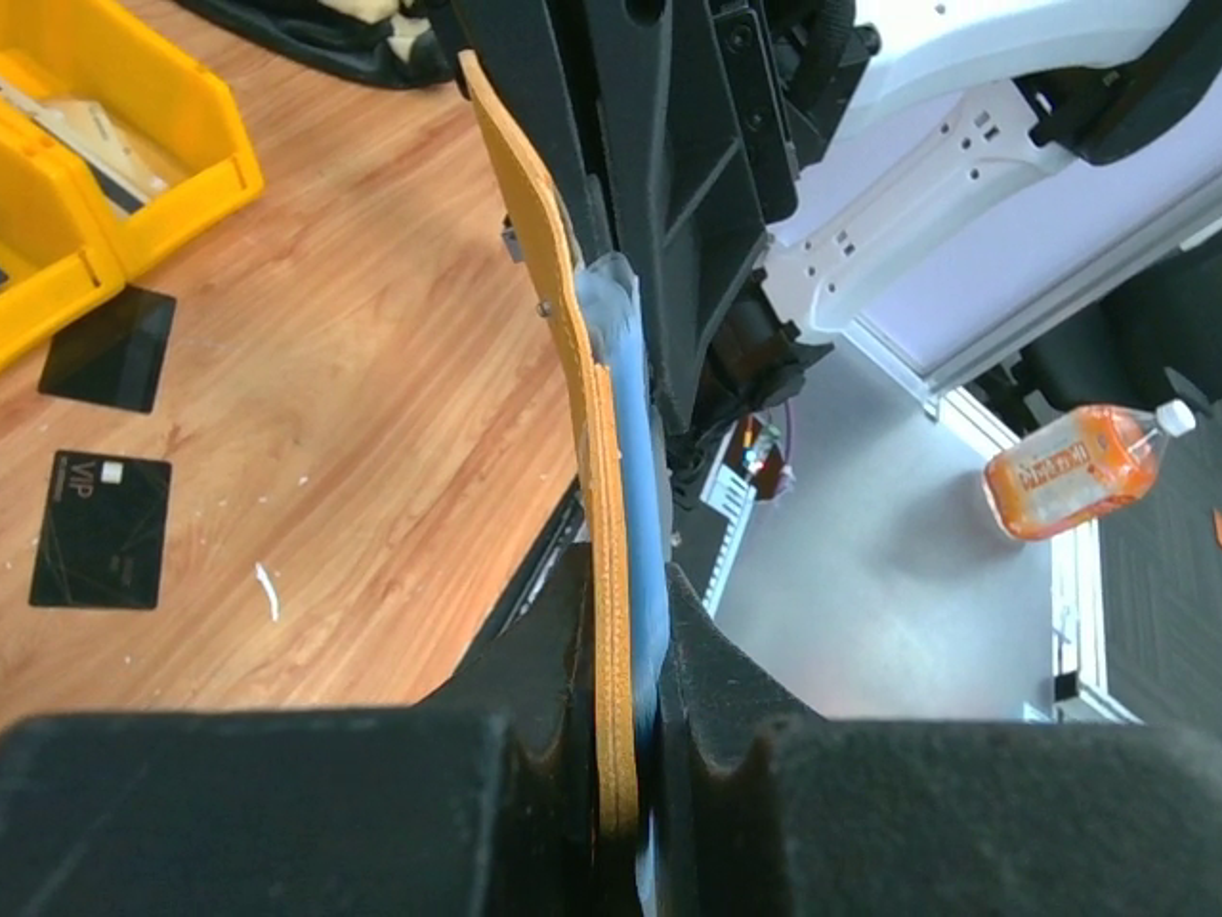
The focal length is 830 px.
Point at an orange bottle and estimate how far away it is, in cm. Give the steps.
Position in the image: (1077, 469)
Opposite edges: (1071, 411), (1112, 510)
Size in pixels = √((1112 - 1071)² + (510 - 411)²) = 107 px
Real size ≈ 10.5 cm
Distance from the camera = focal length × real size / size in pixels = 830 × 10.5 / 107 = 81.4 cm
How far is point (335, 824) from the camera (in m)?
0.03
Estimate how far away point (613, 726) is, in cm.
8.7
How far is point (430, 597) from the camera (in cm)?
49.5
